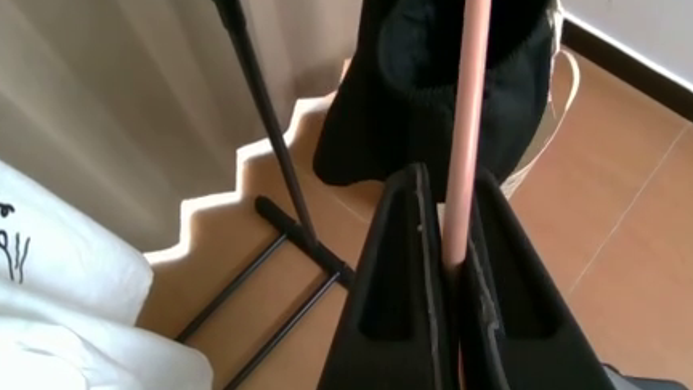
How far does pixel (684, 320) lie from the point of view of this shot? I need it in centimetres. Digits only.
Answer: 111.9
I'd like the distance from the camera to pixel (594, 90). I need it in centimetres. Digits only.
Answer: 146.1
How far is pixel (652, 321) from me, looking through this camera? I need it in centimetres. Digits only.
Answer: 112.6
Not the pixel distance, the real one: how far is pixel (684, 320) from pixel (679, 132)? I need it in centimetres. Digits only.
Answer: 54.3
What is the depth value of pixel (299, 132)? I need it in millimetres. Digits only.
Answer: 1439
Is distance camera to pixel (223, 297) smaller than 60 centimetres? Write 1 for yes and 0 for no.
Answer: 0
